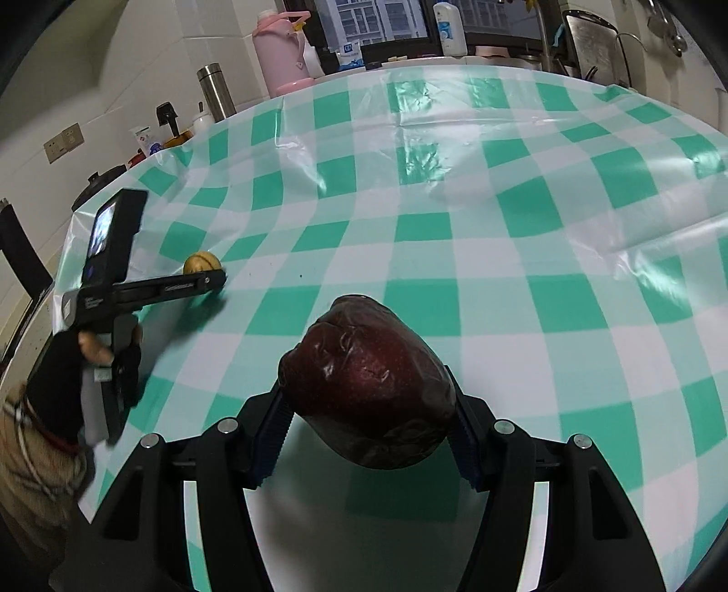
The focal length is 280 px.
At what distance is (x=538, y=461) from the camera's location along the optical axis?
0.201 ft

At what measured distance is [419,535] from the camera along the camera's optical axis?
0.315 feet

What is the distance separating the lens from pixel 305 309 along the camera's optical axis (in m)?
0.222

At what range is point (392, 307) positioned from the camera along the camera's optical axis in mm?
203

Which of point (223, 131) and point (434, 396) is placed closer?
point (434, 396)

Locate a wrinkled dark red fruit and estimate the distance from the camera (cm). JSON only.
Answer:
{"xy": [368, 387], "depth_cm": 8.0}

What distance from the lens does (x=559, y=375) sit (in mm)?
134

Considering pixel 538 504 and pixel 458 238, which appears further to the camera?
pixel 458 238

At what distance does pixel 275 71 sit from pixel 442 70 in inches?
21.38

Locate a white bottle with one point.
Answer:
(448,27)

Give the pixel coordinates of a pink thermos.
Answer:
[280, 54]

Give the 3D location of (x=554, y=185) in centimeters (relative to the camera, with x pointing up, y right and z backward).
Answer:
(11.2, 18.1, -20.5)

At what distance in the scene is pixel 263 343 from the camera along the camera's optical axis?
207 mm

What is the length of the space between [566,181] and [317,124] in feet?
1.089

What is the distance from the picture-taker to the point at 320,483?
0.409 feet

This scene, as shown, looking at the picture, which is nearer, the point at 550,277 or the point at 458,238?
the point at 550,277

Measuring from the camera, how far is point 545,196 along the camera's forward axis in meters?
0.214

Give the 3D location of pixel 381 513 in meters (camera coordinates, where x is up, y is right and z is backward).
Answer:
(-0.103, 0.008, -0.108)

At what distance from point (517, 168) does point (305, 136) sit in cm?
28.9

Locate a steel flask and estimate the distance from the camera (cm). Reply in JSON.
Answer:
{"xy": [216, 91], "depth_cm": 48.2}

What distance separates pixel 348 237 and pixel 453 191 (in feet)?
0.440
